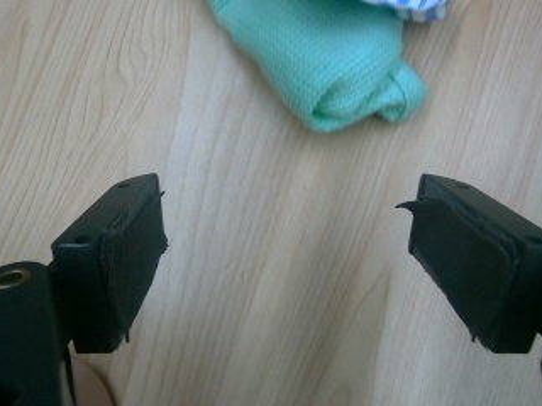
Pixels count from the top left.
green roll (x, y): [342, 65]
